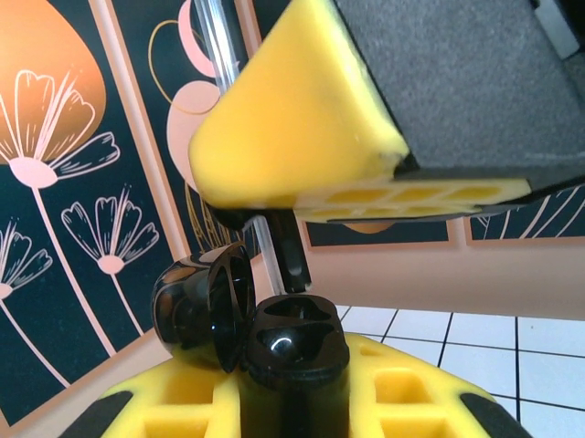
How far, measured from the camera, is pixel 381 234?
0.77 meters

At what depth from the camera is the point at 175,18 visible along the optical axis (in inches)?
28.27

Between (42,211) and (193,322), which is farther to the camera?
(42,211)

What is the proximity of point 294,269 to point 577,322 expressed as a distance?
2.194 ft

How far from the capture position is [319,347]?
0.244ft

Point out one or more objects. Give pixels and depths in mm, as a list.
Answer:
- glossy black charging case (292, 342): 74 mm
- lid (206, 310): 63 mm

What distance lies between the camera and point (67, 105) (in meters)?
0.53

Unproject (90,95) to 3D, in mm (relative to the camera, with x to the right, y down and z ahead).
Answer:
(-315, -197, 562)

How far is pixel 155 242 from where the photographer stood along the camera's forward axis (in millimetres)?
645

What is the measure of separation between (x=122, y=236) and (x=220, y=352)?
0.59 metres

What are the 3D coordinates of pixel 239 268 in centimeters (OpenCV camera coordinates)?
(-1.3, 1.2, 9.2)

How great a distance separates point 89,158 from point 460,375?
63.7 centimetres

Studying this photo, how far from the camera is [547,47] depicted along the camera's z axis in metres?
0.06

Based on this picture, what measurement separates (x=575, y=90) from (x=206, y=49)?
0.84 meters

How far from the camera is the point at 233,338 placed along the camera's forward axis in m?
0.07

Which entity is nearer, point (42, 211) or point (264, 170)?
point (264, 170)

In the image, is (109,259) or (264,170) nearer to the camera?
(264,170)

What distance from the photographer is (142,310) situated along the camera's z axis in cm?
61.3
